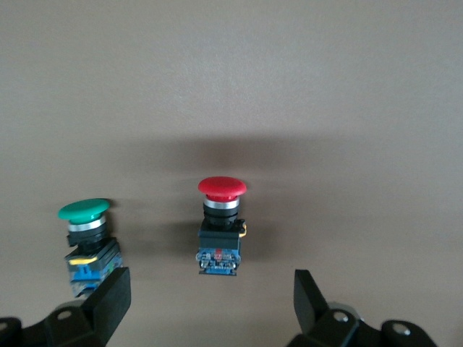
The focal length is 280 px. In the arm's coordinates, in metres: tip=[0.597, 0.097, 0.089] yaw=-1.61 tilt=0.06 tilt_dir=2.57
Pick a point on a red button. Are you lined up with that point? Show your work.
Red button: pixel (223, 220)
Spot straight below the gripper: (221, 235)
Error right in the image ≈ 0.002 m
Error up in the image ≈ 0.012 m
Image right, in the arm's axes = (cos(yaw), sin(yaw)) = (cos(-1.61), sin(-1.61)) = (-0.039, -0.999)
Image up, in the arm's axes = (-sin(yaw), cos(yaw)) = (0.999, -0.039)
Move = error right * image right + error up * image up = 0.002 * (-0.039, -0.999) + 0.012 * (0.999, -0.039) = (0.012, -0.002) m
Target = tip + move = (0.597, 0.097) + (0.012, -0.002) = (0.609, 0.095) m
Length of the move = sqrt(0.012^2 + (-0.002)^2) = 0.012 m
Lined up (within 0.02 m)? 0.012 < 0.02, so yes
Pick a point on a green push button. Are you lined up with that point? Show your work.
Green push button: pixel (87, 238)
Spot straight below the gripper: (221, 235)
Error right in the image ≈ -0.111 m
Error up in the image ≈ -0.002 m
Image right, in the arm's axes = (cos(yaw), sin(yaw)) = (cos(-1.61), sin(-1.61)) = (-0.039, -0.999)
Image up, in the arm's axes = (-sin(yaw), cos(yaw)) = (0.999, -0.039)
Move = error right * image right + error up * image up = -0.111 * (-0.039, -0.999) + (-0.002) * (0.999, -0.039) = (0.002, 0.111) m
Target = tip + move = (0.597, 0.097) + (0.002, 0.111) = (0.599, 0.208) m
Length of the move = sqrt(0.002^2 + 0.111^2) = 0.111 m
Lined up (within 0.02 m)? 0.111 >= 0.02, so no
